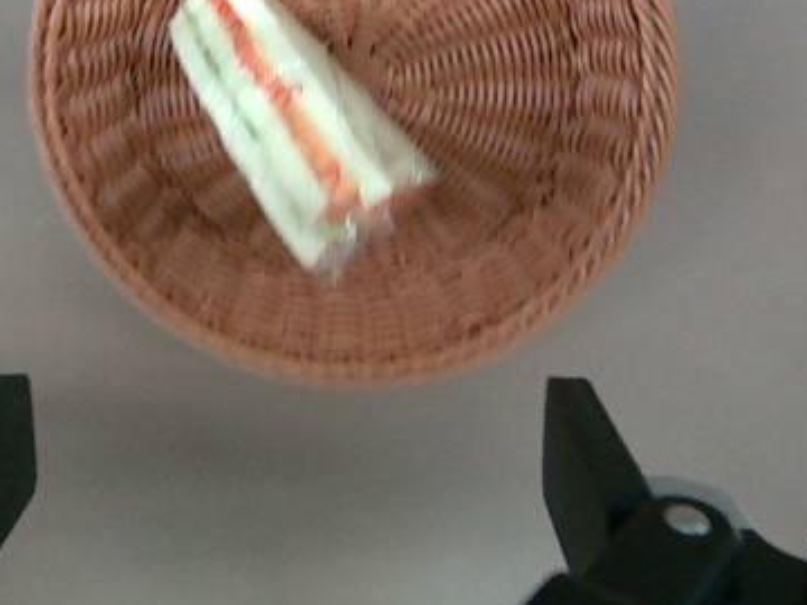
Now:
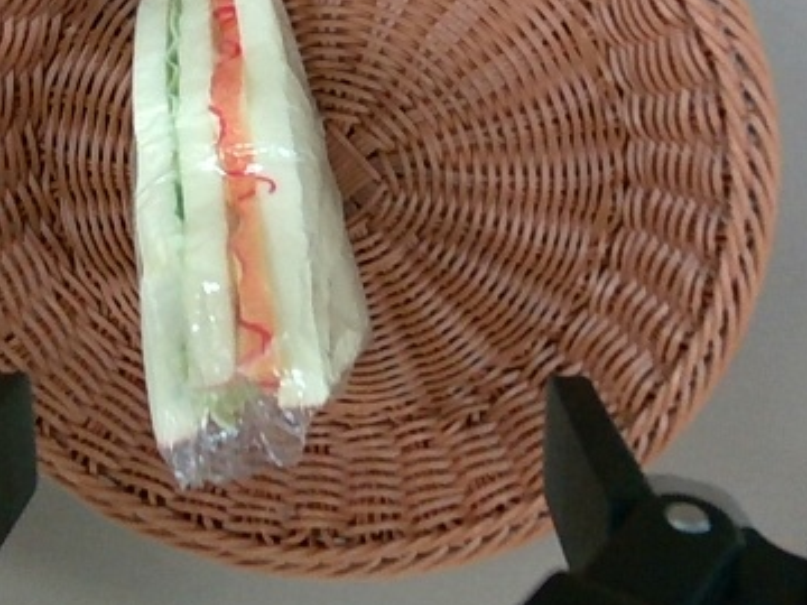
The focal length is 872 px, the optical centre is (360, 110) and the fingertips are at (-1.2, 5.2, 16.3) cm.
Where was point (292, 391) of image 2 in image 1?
[367, 196]
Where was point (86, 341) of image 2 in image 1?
[256, 283]
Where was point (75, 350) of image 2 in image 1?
[252, 291]
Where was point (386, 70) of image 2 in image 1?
out of view
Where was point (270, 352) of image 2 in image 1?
[343, 178]
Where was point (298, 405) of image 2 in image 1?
[375, 202]
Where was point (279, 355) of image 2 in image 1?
[348, 176]
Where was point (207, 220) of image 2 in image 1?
[269, 126]
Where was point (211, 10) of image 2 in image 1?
[214, 9]
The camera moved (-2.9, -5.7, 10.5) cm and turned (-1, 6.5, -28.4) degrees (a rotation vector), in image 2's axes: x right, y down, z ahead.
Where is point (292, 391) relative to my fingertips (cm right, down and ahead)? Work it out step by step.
Same point in image 1: (367, 196)
Lens distortion: small
Corrected for the turn = (367, 196) rotated by (1, -6.5, 28.4) degrees = (233, 151)
Shift in y = 151 - 391 = -240 px
Pixels from centre = 151 - 110 = 41 px
Depth = (focal length × move down - pixels from centre × move ahead) / shift = (872 × (-5.7) - 41 × 10.5) / (-240) = (-4970.4 - 430.5) / (-240) = -5400.9 / (-240) = 22.5 cm
Right of the camera = (x - centre x) × depth / focal length = (292 - 360) × 22.5 / 872 = -1.8 cm
Down from the camera = (y - centre y) × depth / focal length = (391 - 110) × 22.5 / 872 = 7.3 cm
Offset = (right, down, depth) - fingertips = (-1.8, 7.3, 22.5) - (-1.2, 5.2, 16.3) = (-0.6, 2.1, 6.2) cm
Between the fingers? no
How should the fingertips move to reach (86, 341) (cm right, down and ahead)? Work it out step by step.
Same point in image 1: (256, 283)
Lens distortion: small
Corrected for the turn = (256, 283) rotated by (1, -6.5, 28.4) degrees = (90, 176)
Shift in y = 176 - 341 = -165 px
Pixels from centre = 176 - 110 = 66 px
Depth = (focal length × move down - pixels from centre × move ahead) / shift = (872 × (-5.7) - 66 × 10.5) / (-165) = (-4970.4 - 693) / (-165) = -5663.4 / (-165) = 34.3 cm
Right of the camera = (x - centre x) × depth / focal length = (86 - 360) × 34.3 / 872 = -10.8 cm
Down from the camera = (y - centre y) × depth / focal length = (341 - 110) × 34.3 / 872 = 9.1 cm
Offset = (right, down, depth) - fingertips = (-10.8, 9.1, 34.3) - (-1.2, 5.2, 16.3) = (-9.6, 3.9, 18.0) cm
Between the fingers? no
